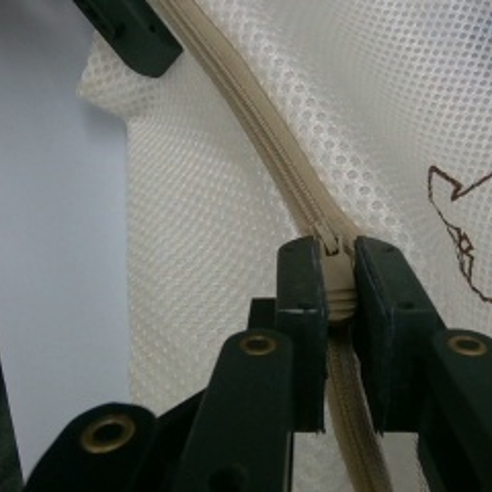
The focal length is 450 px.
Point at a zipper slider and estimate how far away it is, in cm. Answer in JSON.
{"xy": [337, 271], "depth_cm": 9.3}
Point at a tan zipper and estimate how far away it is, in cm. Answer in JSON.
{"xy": [322, 220], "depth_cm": 9.9}
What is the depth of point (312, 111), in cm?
12.5
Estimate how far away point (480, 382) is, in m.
0.060
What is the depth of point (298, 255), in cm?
9.0
